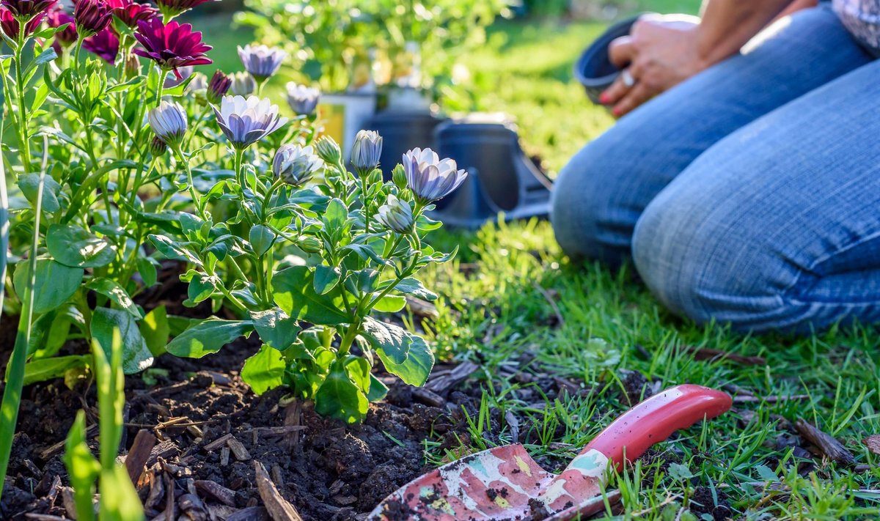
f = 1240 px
The dry stick on soil at column 824, row 442 appears at a camera distance of 38.5in.
The distance from the camera to the wood chip at column 724, row 355 is 43.7in.
Of the red trowel handle at column 658, row 420 and the garden pot at column 489, row 174, the one sitting further away is the garden pot.
In this image, the depth of the spot at pixel column 766, row 80 is roughly 53.4in.
Out of the spot at pixel column 71, row 392 and the spot at pixel column 851, row 300, closest to the camera is the spot at pixel column 71, row 392.
Relative to the camera, the spot at pixel column 730, row 248 sits at a depth of 45.7in.
